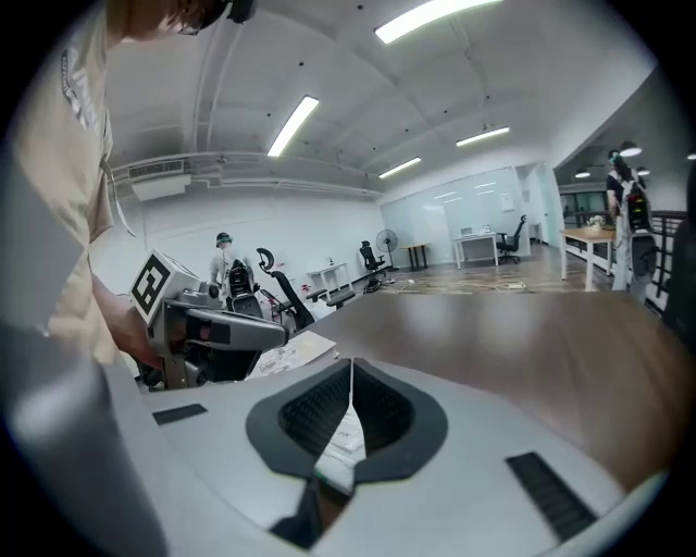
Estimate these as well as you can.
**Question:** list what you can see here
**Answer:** A gripper, a brown tabletop, several people, office chairs, desks, a standing fan and ceiling lights.

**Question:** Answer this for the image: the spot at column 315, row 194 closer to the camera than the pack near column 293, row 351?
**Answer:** no

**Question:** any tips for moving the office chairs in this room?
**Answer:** Push them slowly by the backrest and keep them clear of the stuff lying on the floor.

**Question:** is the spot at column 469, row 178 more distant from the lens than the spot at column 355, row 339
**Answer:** yes

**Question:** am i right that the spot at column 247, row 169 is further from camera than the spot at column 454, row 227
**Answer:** no

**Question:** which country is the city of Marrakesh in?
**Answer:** Morocco

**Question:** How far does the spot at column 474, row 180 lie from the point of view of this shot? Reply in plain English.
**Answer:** Close to 3.29 m.

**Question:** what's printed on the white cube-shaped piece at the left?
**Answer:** A black and white square fiducial marker

